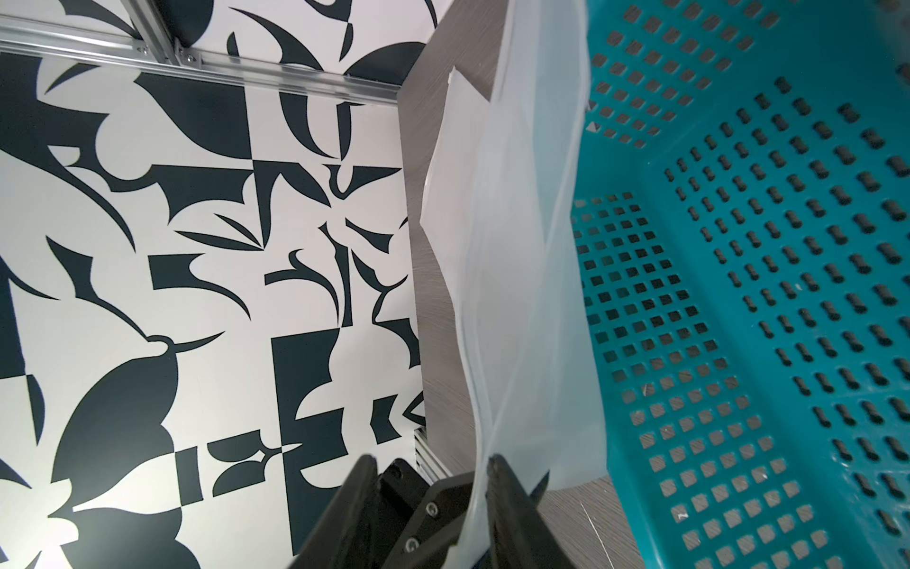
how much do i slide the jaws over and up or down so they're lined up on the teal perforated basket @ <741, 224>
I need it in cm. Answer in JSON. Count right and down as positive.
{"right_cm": 18, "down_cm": -3}
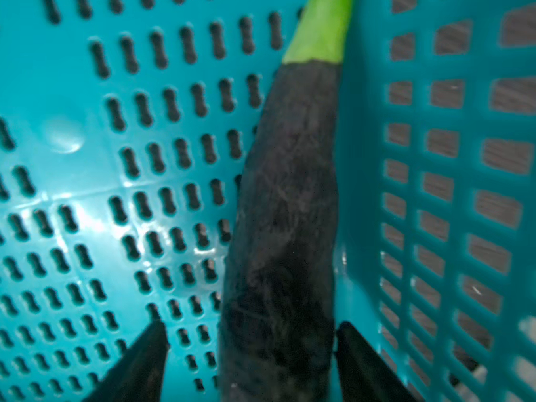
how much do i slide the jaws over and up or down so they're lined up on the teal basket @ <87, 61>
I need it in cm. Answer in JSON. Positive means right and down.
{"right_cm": -5, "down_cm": -8}
